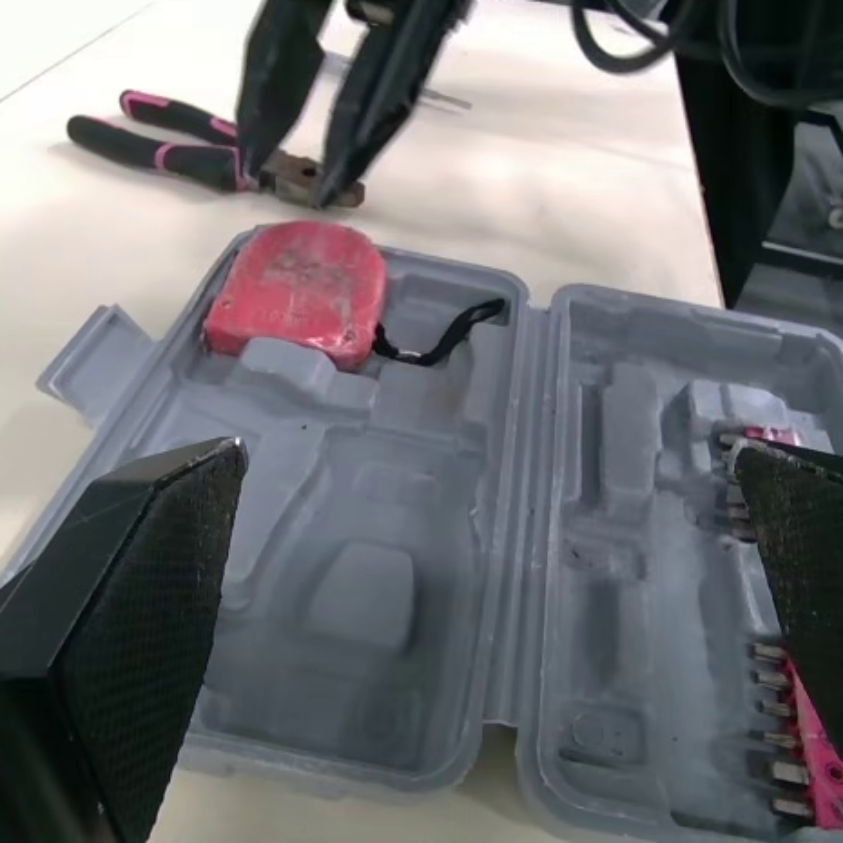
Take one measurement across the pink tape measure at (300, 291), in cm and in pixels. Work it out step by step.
Actual size: about 5.7 cm
Opposite edges: (225, 282), (383, 301)
Size in pixels = sqrt((383 - 225)^2 + (301 - 282)^2) = 159 px
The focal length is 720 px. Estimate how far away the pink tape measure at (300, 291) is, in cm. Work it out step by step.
Distance from the camera = focal length * actual size / size in pixels = 720 * 5.7 / 159 = 25.8 cm
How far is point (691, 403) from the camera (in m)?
0.248
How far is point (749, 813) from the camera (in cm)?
16.5
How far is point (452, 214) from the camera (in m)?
0.359
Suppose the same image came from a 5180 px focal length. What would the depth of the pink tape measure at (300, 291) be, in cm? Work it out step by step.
Distance from the camera = focal length * actual size / size in pixels = 5180 * 5.7 / 159 = 185.7 cm
